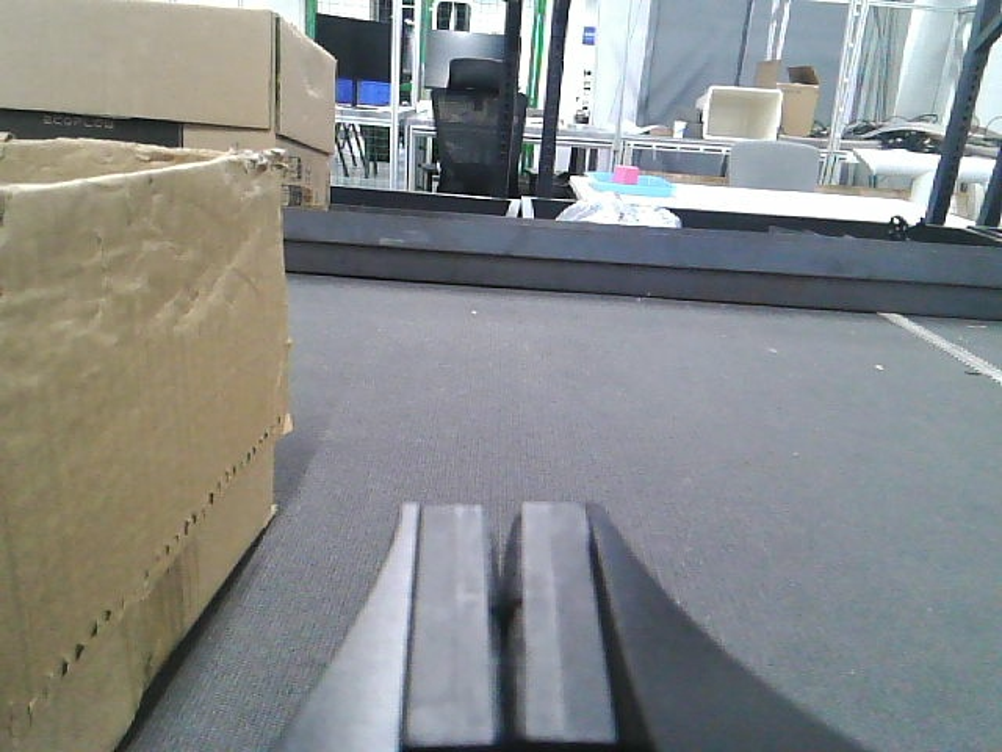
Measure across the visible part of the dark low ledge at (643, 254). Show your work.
Actual size ~ 8.3 cm
Edges: (641, 294), (645, 228)
Apparent size = sqrt((645 - 641)**2 + (294 - 228)**2) = 66 px
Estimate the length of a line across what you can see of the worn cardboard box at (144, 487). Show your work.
Actual size ~ 24.6 cm
Edges: (144, 146), (144, 690)
Apparent size = 690 - 146 = 544 px
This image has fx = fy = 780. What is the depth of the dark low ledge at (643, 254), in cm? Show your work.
Depth = focal length * actual size / apparent size = 780 * 8.3 / 66 = 98.1 cm
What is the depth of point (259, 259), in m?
0.36
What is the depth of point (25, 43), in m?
0.86
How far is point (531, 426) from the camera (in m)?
0.57
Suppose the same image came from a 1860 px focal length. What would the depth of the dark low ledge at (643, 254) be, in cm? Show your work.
Depth = focal length * actual size / apparent size = 1860 * 8.3 / 66 = 233.9 cm
